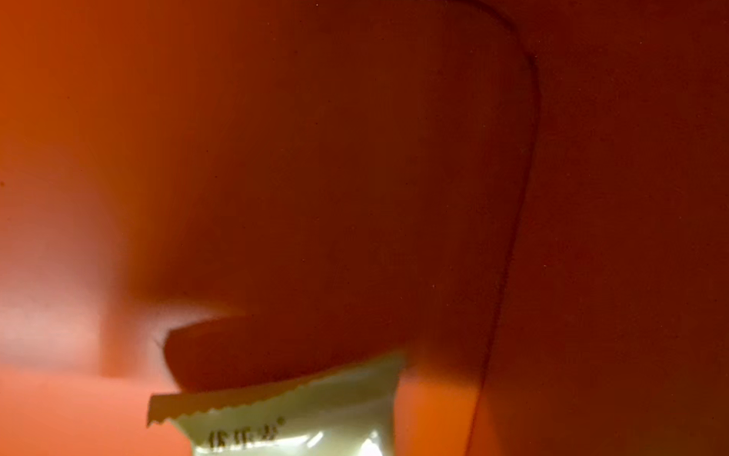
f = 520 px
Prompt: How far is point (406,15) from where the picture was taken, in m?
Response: 0.105m

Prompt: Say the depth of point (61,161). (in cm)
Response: 9.4cm

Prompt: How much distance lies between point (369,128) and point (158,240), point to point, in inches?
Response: 1.9in

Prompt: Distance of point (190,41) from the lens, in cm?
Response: 9.5cm

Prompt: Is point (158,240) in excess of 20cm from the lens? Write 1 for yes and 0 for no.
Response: 0

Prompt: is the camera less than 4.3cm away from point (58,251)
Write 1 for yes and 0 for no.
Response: 0

